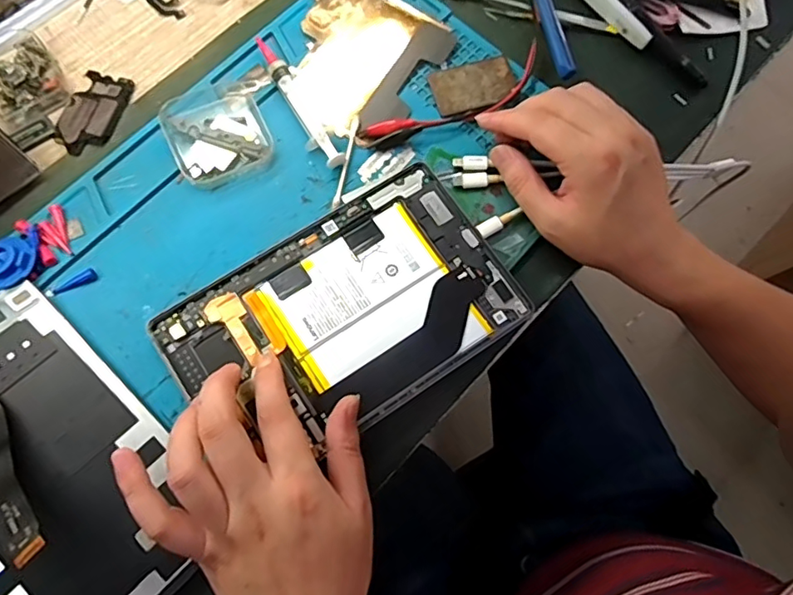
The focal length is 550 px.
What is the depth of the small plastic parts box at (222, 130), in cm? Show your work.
Endpoints: (191, 90), (233, 178)
Actual span: about 6.6 cm
Span in pixels = sqrt((233 - 191)^2 + (178 - 90)^2) = 98 px
Depth = focal length * actual span / span in pixels = 550 * 6.6 / 98 = 37.0 cm
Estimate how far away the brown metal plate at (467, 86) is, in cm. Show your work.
Endpoints: (433, 96), (515, 76)
Actual span: about 6.1 cm
Span in pixels = sqrt((515 - 433)^2 + (96 - 76)^2) = 84 px
Depth = focal length * actual span / span in pixels = 550 * 6.1 / 84 = 39.9 cm
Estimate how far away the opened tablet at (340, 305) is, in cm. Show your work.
Endpoints: (188, 397), (475, 227)
Actual span: about 20.9 cm
Span in pixels = sqrt((475 - 188)^2 + (397 - 227)^2) = 334 px
Depth = focal length * actual span / span in pixels = 550 * 20.9 / 334 = 34.4 cm
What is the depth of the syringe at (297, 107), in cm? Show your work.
Endpoints: (258, 37), (339, 166)
Actual span: about 10.5 cm
Span in pixels = sqrt((339 - 258)^2 + (166 - 37)^2) = 152 px
Depth = focal length * actual span / span in pixels = 550 * 10.5 / 152 = 38.0 cm
